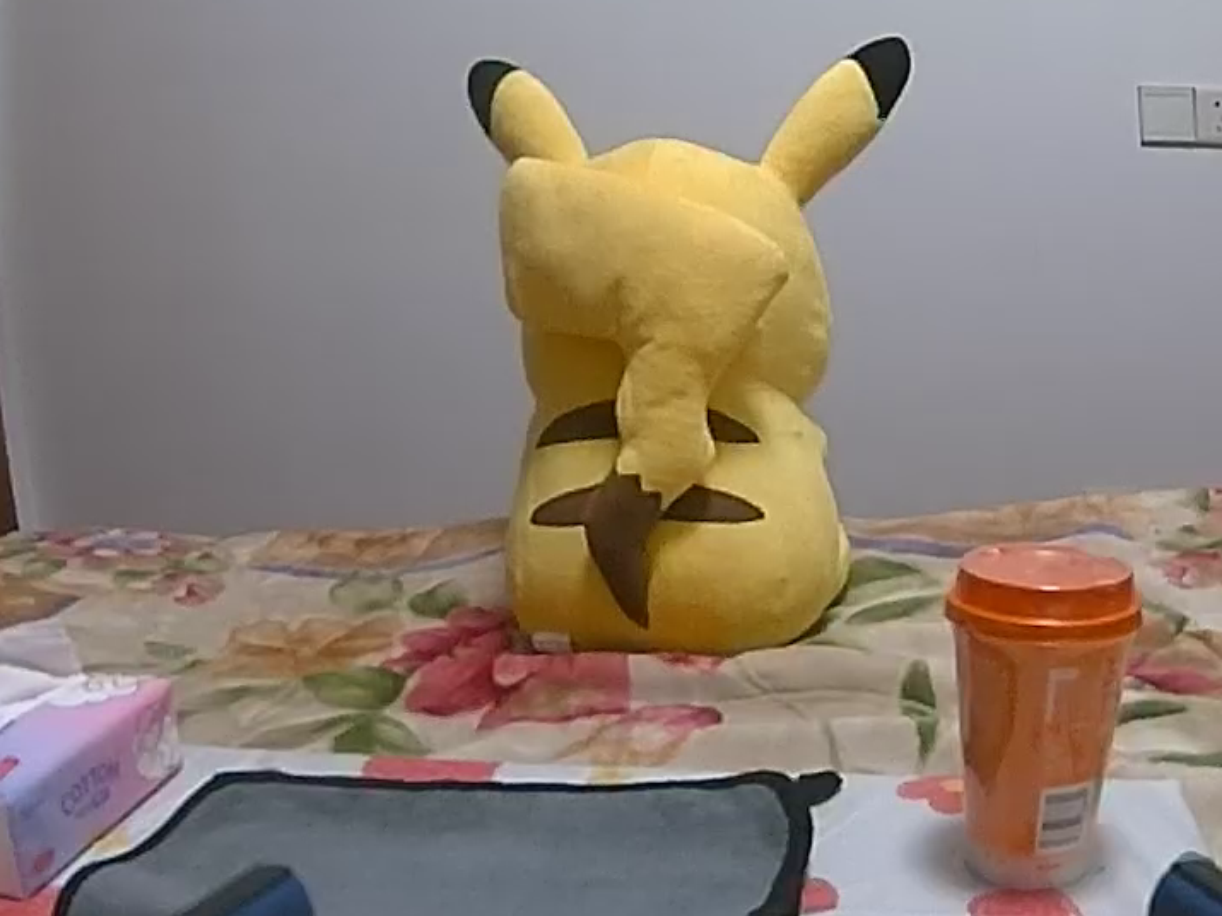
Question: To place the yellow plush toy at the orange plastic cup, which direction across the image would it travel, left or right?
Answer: right

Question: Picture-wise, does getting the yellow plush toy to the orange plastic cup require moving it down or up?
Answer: down

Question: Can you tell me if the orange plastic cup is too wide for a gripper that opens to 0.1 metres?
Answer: nope

